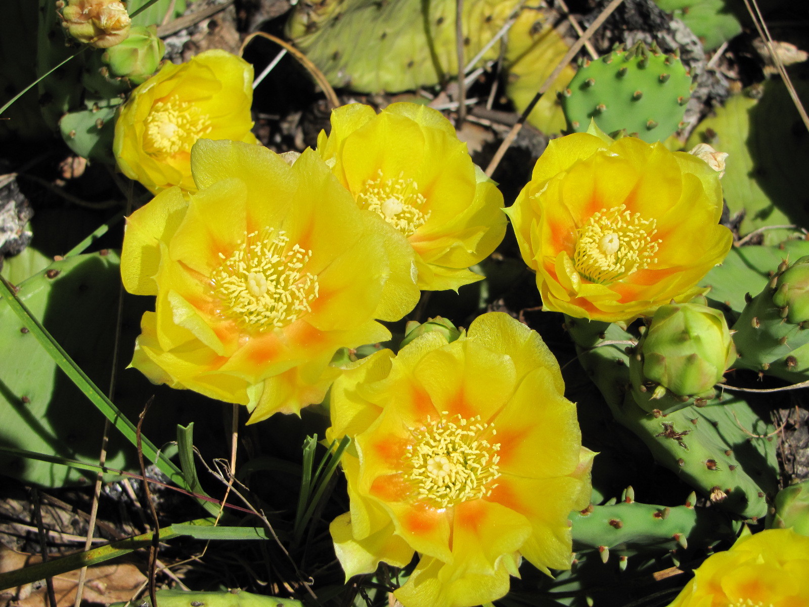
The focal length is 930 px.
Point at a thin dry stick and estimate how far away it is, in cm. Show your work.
Location: (233, 458)
Edge pixels: (217, 524), (239, 404)
Size in pixels = √((239 − 217)² + (524 − 404)²) = 122 px
True size ≈ 3.7 cm
Depth = focal length × true size ÷ size in pixels = 930 × 3.7 ÷ 122 = 28.2 cm
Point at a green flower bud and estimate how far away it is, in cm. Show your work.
Location: (680, 357)
Edge pixels: (641, 406), (718, 310)
Size in pixels = √((718 − 641)² + (406 − 310)²) = 123 px
True size ≈ 3.2 cm
Depth = focal length × true size ÷ size in pixels = 930 × 3.2 ÷ 123 = 24.2 cm
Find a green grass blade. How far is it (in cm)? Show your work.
Location: (321, 485)
Edge pixels: (295, 542), (344, 436)
Size in pixels = √((344 − 295)² + (542 − 436)²) = 117 px
True size ≈ 3.3 cm
Depth = focal length × true size ÷ size in pixels = 930 × 3.3 ÷ 117 = 26.2 cm
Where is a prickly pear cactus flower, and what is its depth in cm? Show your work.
Location: (261, 277)
Edge pixels: (128, 290), (412, 265)
Size in pixels = √((412 − 128)² + (290 − 265)²) = 285 px
True size ≈ 7.4 cm
Depth = focal length × true size ÷ size in pixels = 930 × 7.4 ÷ 285 = 24.1 cm
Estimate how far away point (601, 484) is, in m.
0.293
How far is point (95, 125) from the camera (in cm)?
30.7
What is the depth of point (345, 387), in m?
0.235
